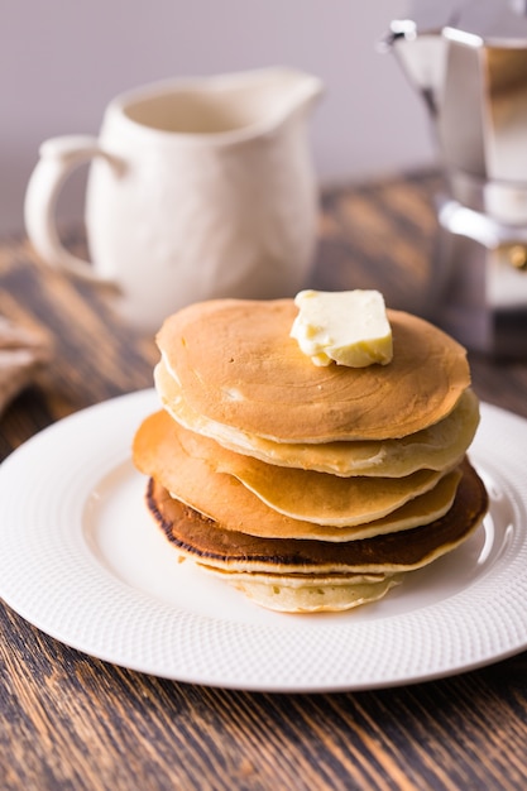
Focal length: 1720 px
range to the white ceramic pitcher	80.8 cm.
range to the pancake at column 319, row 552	61.0 cm.
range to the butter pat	62.5 cm.
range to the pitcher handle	81.0 cm.
